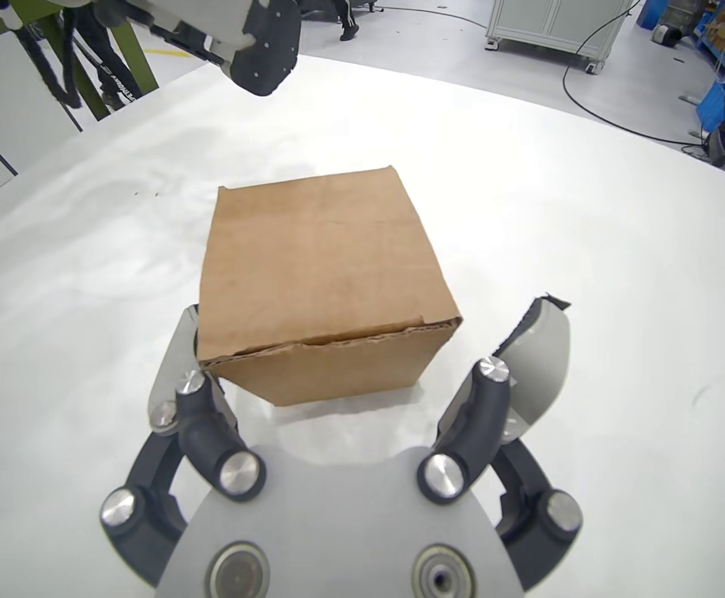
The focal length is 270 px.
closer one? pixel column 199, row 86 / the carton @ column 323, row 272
carton @ column 323, row 272
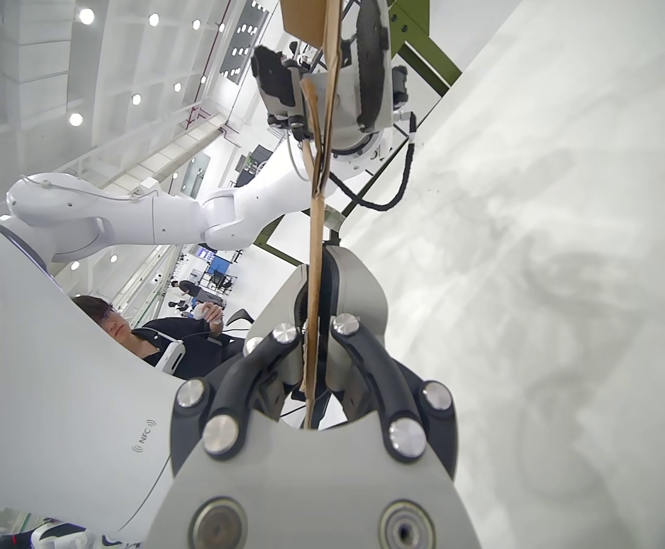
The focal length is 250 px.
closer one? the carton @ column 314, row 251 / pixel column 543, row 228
carton @ column 314, row 251
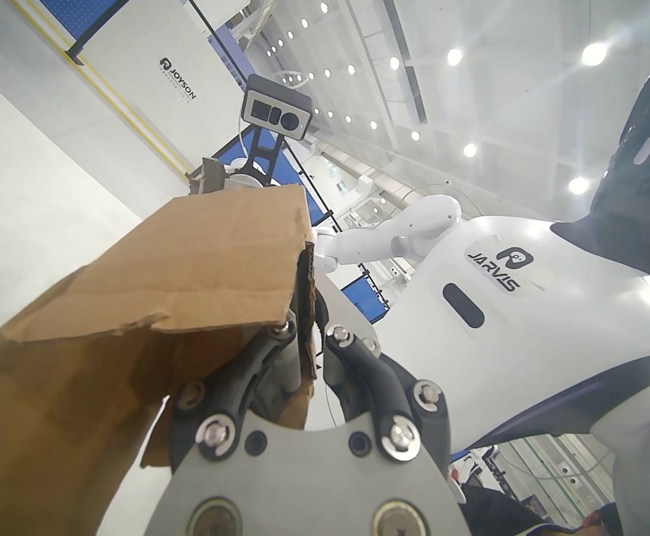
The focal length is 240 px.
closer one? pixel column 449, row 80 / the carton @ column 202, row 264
carton @ column 202, row 264
